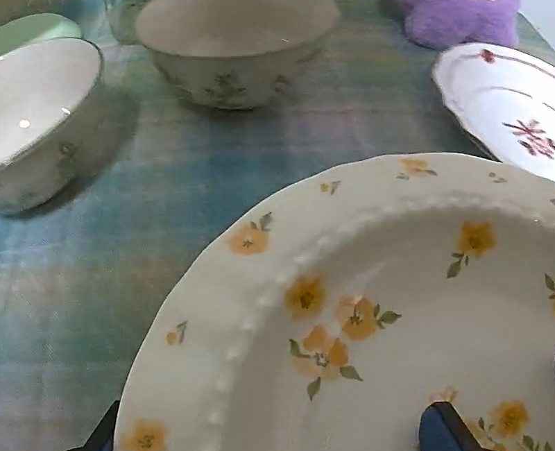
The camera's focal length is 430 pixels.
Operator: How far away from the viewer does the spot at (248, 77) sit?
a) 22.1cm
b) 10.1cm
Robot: a) 22.1cm
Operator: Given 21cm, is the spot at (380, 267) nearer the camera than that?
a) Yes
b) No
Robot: a) Yes
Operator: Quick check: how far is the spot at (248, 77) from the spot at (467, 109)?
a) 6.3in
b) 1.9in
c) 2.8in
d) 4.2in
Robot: a) 6.3in
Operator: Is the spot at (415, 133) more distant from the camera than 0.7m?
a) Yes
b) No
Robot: b) No
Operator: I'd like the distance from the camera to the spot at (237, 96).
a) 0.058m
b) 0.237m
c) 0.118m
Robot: b) 0.237m
